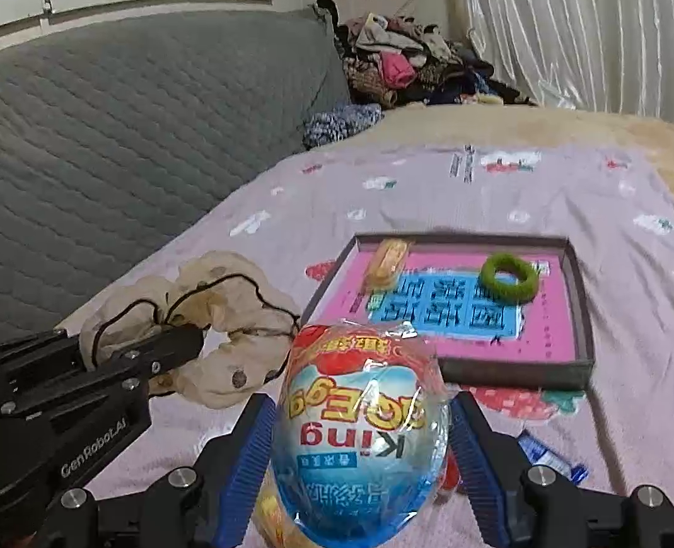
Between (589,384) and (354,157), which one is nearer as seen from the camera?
(589,384)

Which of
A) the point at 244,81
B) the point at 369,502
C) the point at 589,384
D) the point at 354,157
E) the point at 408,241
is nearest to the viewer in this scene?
the point at 369,502

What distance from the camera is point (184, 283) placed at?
0.601 feet

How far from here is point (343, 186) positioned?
79.6 cm

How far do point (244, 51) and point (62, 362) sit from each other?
1.244 meters

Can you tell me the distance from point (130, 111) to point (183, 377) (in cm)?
81.6

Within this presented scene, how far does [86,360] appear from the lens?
0.481 ft

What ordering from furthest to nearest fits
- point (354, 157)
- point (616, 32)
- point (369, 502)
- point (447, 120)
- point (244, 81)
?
point (616, 32) > point (447, 120) > point (244, 81) > point (354, 157) > point (369, 502)

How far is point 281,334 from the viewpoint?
20.5cm

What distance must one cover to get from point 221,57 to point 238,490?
122.4 cm

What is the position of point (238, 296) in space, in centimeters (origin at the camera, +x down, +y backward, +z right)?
(1.1, -19.1, -5.0)

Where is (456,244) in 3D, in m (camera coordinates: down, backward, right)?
(-0.042, -0.511, 0.163)

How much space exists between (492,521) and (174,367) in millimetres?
151

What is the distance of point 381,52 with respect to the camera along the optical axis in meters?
1.717

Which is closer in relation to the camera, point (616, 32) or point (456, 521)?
point (456, 521)

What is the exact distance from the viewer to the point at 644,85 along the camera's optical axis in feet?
5.689

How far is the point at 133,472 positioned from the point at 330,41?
1.843m

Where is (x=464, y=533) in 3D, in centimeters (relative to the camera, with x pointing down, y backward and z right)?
(17.2, -20.6, 8.3)

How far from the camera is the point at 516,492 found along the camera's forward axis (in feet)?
0.204

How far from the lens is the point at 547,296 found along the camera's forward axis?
400 mm

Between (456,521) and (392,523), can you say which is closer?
(392,523)

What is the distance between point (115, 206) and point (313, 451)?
80.1 cm

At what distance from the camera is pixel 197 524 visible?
0.194ft
